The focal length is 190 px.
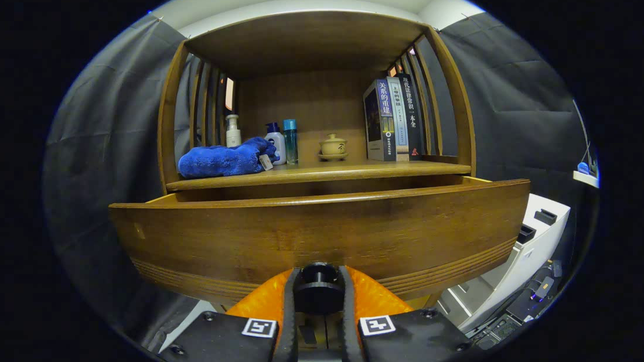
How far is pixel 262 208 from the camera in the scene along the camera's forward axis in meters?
0.13

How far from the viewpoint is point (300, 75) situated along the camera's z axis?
22.52 inches

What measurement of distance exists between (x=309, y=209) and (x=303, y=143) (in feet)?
1.66

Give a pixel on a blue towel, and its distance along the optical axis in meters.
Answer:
[222,159], 0.293 meters

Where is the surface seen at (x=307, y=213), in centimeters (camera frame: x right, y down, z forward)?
(-1.0, 2.6, 13.4)

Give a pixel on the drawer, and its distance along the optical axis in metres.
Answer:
[320,231], 0.137 metres

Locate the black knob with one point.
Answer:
(319, 287)

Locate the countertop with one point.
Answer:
(314, 176)

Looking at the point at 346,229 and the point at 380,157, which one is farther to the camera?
the point at 380,157

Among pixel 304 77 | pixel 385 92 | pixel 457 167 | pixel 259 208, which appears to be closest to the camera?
pixel 259 208

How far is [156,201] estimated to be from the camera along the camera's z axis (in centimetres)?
20.6

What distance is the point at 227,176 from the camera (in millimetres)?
298

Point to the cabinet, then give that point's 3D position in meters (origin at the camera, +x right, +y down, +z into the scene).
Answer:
[314, 91], at (-0.022, -0.347, 0.582)

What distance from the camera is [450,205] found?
0.452ft

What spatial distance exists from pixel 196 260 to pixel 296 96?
608mm

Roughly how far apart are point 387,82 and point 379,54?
15.8 centimetres

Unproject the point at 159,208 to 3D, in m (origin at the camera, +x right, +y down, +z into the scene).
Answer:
(-0.156, 0.027, 0.133)

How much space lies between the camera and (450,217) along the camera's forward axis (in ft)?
0.46

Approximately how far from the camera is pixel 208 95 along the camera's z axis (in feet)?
1.30

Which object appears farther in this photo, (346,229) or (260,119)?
(260,119)

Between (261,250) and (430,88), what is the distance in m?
0.47

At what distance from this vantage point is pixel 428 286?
0.14 m
